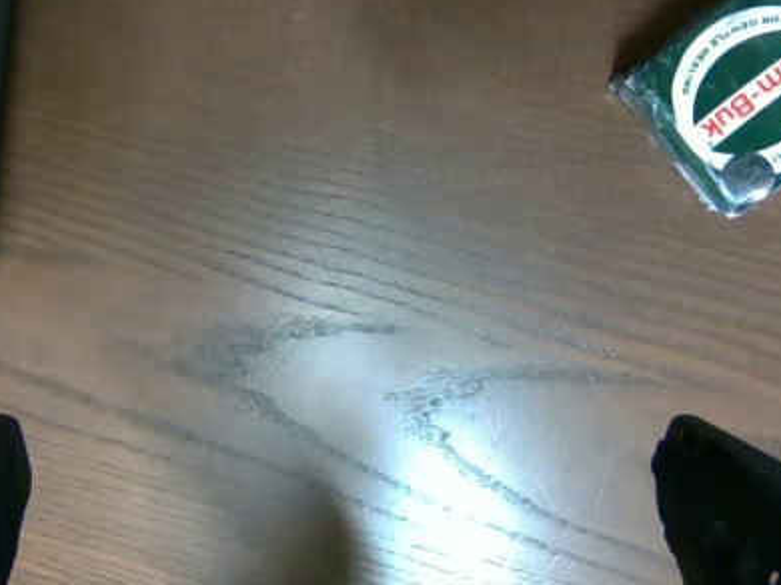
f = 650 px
1. Looking at the gripper, is the small green Zam-Buk box @ x=759, y=87 off to its left or its right?
Right, judging by the image.
2. how much further forward from the fingertips to the small green Zam-Buk box @ x=759, y=87
0.142 meters or so.
3. In the gripper's frame of reference, is the small green Zam-Buk box @ x=759, y=87 up or down from the jaws' axis, and how much?
0.019 meters up.
